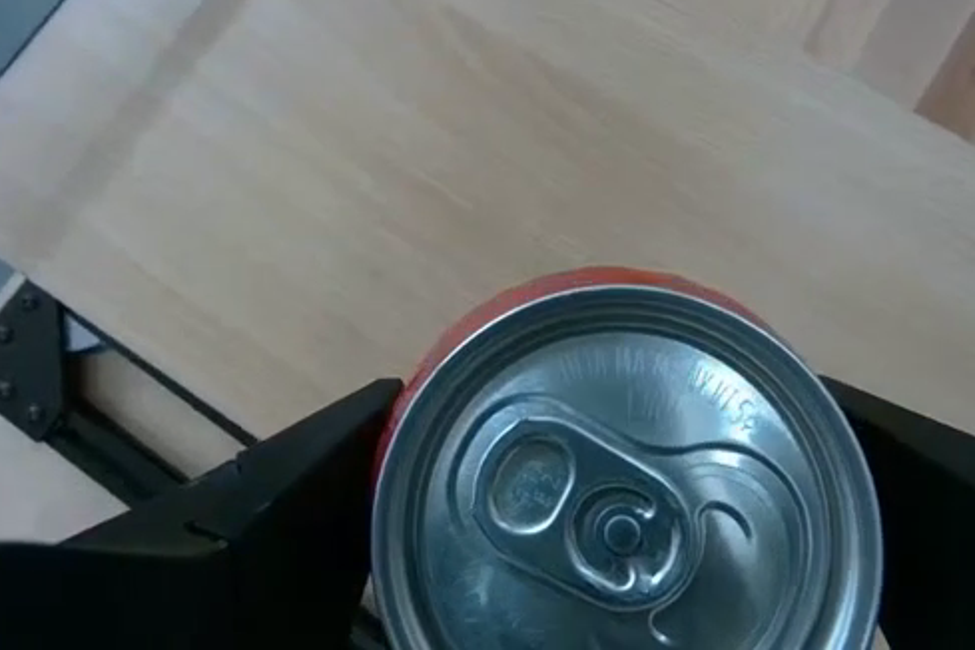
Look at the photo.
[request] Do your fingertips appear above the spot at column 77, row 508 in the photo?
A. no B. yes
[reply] B.
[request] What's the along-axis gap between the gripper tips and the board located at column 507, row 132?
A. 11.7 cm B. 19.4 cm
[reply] A.
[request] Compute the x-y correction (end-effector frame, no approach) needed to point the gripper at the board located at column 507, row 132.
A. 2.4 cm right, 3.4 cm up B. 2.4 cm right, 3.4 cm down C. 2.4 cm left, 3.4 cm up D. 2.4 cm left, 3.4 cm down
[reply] C.
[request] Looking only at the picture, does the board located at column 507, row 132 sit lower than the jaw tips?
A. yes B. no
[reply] B.
